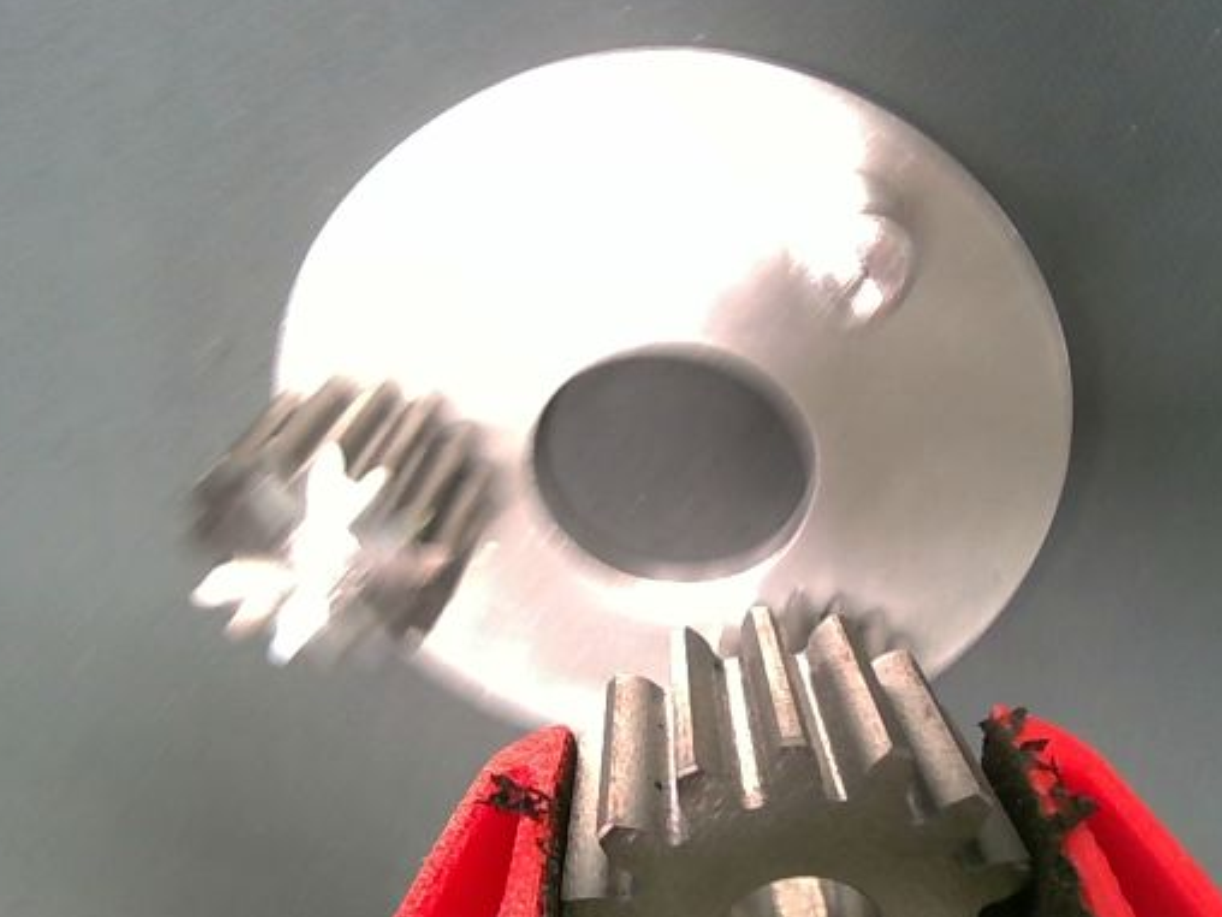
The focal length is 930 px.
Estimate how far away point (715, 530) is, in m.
0.168
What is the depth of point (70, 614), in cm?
19.2
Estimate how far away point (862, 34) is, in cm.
12.9
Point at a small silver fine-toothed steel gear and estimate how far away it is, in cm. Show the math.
Pixel: (797, 845)
Opposite edges: (571, 847), (1021, 847)
Apparent size = 1021 − 571 = 450 px
Actual size ≈ 3.8 cm
Distance from the camera = focal length × actual size / apparent size = 930 × 3.8 / 450 = 7.9 cm
